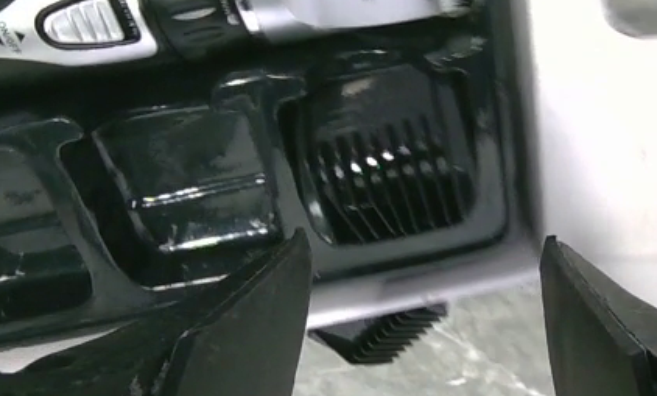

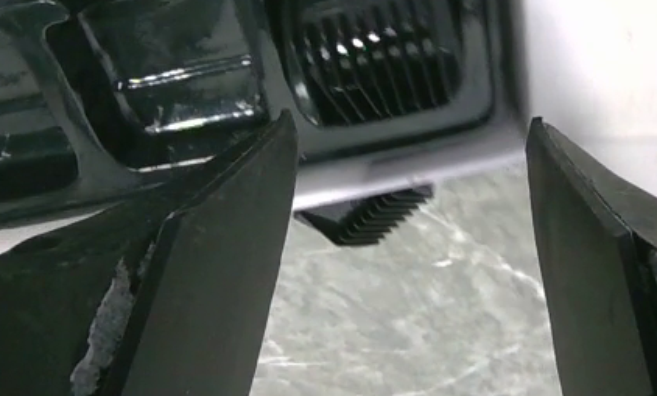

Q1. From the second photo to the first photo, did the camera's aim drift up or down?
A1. up

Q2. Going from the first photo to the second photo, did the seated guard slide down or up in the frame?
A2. up

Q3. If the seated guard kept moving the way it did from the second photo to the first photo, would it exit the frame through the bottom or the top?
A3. the bottom

